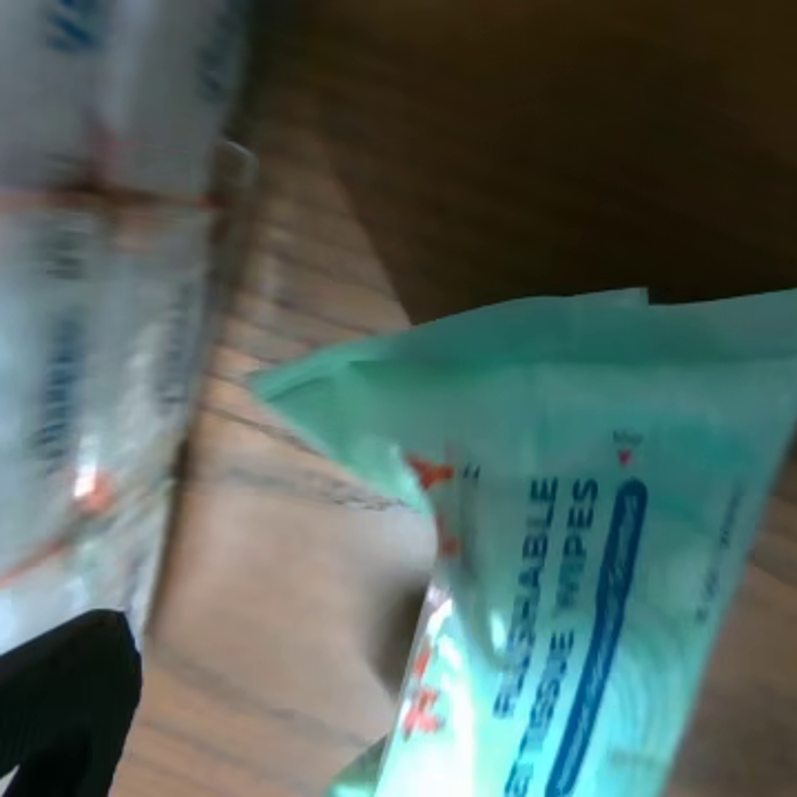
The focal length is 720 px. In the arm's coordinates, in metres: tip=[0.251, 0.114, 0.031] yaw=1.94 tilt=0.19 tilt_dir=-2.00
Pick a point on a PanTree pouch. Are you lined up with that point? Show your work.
PanTree pouch: pixel (576, 421)
Spot straight below the gripper: (469, 653)
Error right in the image ≈ 0.012 m
Error up in the image ≈ 0.029 m
Image right, in the arm's axes = (cos(yaw), sin(yaw)) = (cos(1.94), sin(1.94)) = (-0.361, 0.933)
Image up, in the arm's axes = (-sin(yaw), cos(yaw)) = (-0.933, -0.361)
Move = error right * image right + error up * image up = 0.012 * (-0.361, 0.933) + 0.029 * (-0.933, -0.361) = (-0.031, 0.001) m
Target = tip + move = (0.251, 0.114) + (-0.031, 0.001) = (0.220, 0.115) m
Distance to move = sqrt((-0.031)^2 + 0.001^2) = 0.031 m
Lined up (within 0.02 m)? 0.031 >= 0.02, so no
